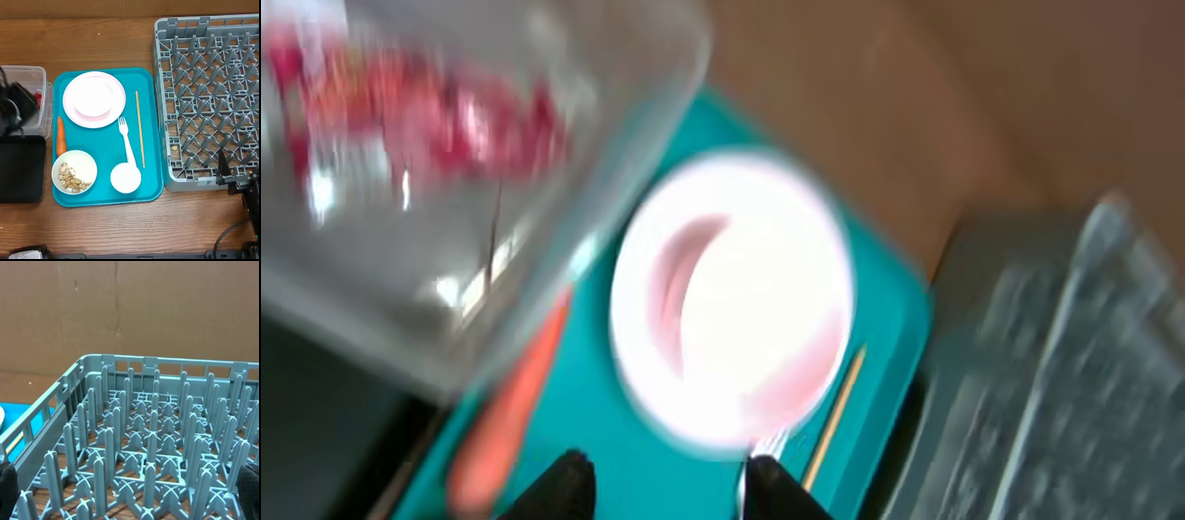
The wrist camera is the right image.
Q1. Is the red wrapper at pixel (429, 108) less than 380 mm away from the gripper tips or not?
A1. yes

